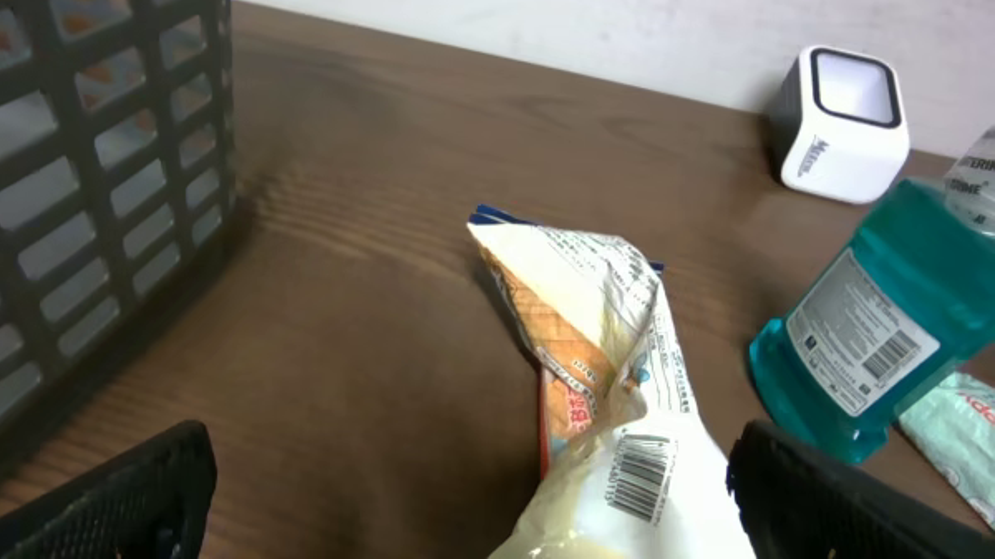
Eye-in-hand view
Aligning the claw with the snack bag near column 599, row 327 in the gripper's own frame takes 5.7 cm to the right and 5.7 cm down.
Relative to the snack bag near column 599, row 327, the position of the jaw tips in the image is lower.
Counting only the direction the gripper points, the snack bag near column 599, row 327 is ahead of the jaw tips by 12.8 cm.
